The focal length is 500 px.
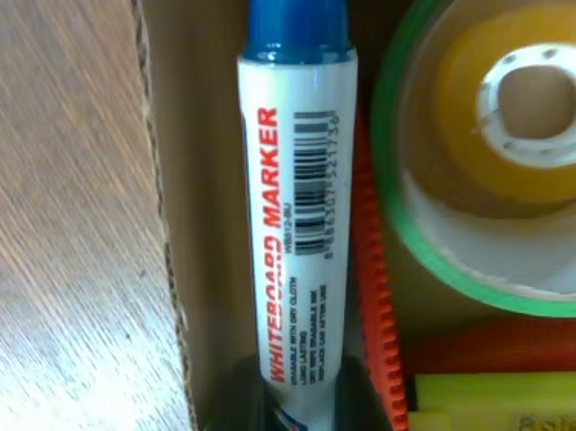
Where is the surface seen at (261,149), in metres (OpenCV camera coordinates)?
(-0.004, -0.009, 0.070)

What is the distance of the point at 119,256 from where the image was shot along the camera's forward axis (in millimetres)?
187

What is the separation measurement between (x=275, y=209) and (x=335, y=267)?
0.55 inches

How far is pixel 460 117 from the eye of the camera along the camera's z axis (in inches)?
5.98

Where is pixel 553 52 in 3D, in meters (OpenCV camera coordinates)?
(0.078, -0.048, 0.141)

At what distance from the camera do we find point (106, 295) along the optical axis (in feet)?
0.635

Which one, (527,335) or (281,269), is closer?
(281,269)

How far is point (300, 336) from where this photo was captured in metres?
0.080

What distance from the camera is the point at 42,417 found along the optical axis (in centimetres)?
21.9

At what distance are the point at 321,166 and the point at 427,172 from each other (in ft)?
0.305

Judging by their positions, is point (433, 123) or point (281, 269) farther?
point (433, 123)

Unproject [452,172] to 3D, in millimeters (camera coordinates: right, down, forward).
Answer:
(52, -14, 157)

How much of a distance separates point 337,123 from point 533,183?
11.2 cm

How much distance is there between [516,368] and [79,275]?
0.164m

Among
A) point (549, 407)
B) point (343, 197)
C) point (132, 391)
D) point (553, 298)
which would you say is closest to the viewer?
point (343, 197)

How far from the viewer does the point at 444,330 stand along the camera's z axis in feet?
0.596

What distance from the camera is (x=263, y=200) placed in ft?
0.241

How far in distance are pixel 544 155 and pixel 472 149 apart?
0.88 inches

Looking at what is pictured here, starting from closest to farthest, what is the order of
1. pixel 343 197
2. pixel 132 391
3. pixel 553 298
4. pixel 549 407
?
pixel 343 197 → pixel 553 298 → pixel 549 407 → pixel 132 391

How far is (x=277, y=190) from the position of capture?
0.235 ft

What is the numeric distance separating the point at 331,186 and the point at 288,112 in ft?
0.041

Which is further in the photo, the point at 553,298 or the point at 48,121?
the point at 48,121

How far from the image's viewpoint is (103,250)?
18.7 cm
